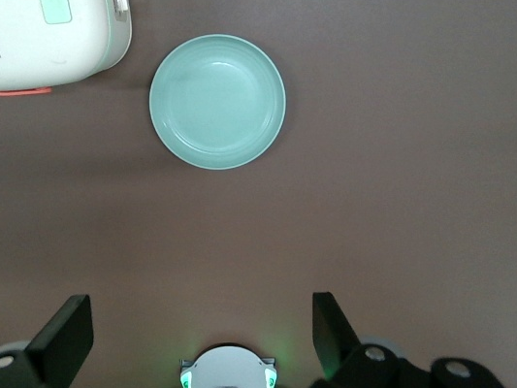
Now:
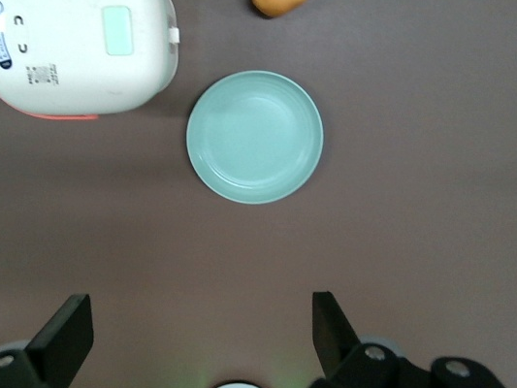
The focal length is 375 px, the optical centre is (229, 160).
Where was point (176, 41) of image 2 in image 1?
[124, 8]
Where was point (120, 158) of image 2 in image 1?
[87, 134]
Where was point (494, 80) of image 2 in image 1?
[454, 27]
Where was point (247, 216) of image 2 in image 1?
[219, 183]
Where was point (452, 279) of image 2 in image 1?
[426, 231]
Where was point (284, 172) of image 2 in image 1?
[251, 135]
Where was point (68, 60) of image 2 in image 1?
[7, 32]
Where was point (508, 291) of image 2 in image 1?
[481, 238]
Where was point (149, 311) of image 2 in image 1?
[132, 283]
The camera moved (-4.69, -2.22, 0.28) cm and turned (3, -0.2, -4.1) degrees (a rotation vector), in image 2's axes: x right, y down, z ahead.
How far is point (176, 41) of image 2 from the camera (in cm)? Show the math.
Same point in image 1: (124, 8)
Lens distortion: small
Without the rotation = (124, 8) rotated by (-3, 0.2, 4.1) degrees = (138, 24)
Shift in x = 138 - 176 = -38 px
Pixels from centre = 138 - 229 = -91 px
Depth = (focal length * move right - pixels from centre * move ahead) / shift = (375 * (-4.69) - (-91) * 0.28) / (-38) = (-1758.75 - (-25.48)) / (-38) = -1733.27 / (-38) = 45.6 cm
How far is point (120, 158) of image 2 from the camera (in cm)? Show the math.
Same point in image 1: (87, 134)
Lens distortion: small
Without the rotation = (87, 134) rotated by (-3, 0.2, 4.1) degrees = (90, 144)
Shift in x = 90 - 120 = -30 px
Pixels from centre = 90 - 229 = -139 px
Depth = (focal length * move right - pixels from centre * move ahead) / shift = (375 * (-4.69) - (-139) * 0.28) / (-30) = (-1758.75 - (-38.92)) / (-30) = -1719.83 / (-30) = 57.3 cm
